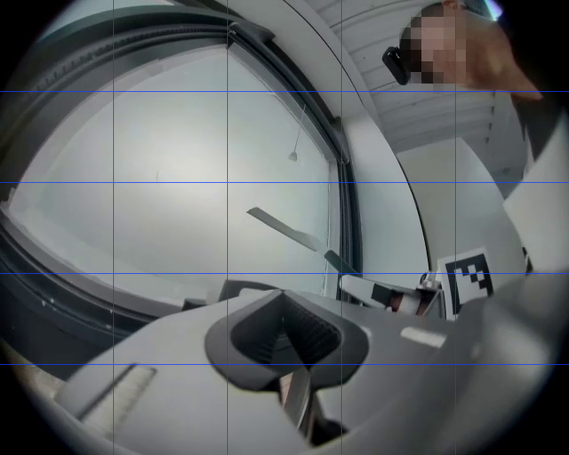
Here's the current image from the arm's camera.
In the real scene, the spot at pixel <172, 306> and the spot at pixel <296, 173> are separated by 17.8 inches, point to point.
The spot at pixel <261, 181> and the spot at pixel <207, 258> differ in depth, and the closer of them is the spot at pixel <207, 258>.
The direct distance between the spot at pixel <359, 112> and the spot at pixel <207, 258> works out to 57.5 inches.
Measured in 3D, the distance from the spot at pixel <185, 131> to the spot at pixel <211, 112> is 3.4 inches.
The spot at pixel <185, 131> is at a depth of 7.0 inches.
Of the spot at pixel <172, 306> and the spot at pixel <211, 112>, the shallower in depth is the spot at pixel <172, 306>.
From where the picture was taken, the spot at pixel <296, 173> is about 17.0 inches away.
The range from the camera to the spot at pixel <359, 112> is 33.9 inches.
